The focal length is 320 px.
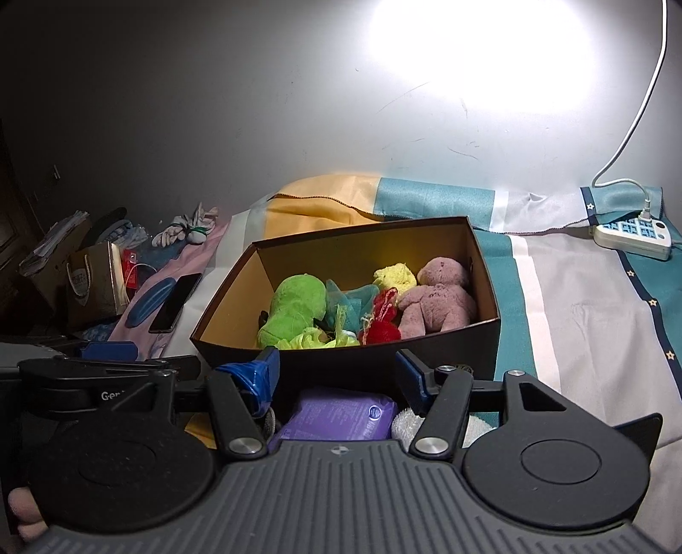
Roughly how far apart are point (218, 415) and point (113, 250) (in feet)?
2.706

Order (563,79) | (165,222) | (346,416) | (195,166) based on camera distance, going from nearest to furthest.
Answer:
(346,416), (563,79), (195,166), (165,222)

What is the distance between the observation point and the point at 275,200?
63.4cm

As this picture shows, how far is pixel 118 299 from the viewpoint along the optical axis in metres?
0.651

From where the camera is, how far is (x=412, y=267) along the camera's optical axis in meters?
0.458

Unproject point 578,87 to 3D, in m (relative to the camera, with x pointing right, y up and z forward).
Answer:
(0.440, 0.351, 0.385)

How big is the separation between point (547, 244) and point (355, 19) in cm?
53.9

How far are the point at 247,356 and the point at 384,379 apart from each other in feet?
0.437

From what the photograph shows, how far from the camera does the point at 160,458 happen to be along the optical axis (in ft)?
0.148

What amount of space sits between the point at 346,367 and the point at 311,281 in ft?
0.579

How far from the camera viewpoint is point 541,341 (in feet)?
1.076

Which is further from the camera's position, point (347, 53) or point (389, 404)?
point (347, 53)

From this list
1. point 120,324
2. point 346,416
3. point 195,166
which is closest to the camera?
point 346,416

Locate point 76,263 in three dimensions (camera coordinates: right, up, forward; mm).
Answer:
(-702, 35, 626)

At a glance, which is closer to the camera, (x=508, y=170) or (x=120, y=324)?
(x=508, y=170)

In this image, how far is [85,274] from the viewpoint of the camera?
0.626 meters

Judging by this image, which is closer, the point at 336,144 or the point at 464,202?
the point at 464,202

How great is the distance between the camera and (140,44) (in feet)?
1.897

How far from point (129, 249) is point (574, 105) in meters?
1.157

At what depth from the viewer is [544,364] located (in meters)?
0.301

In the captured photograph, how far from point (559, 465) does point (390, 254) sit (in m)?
0.418

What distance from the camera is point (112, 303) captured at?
639 millimetres

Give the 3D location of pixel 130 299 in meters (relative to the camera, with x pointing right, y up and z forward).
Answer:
(-0.553, -0.060, 0.698)
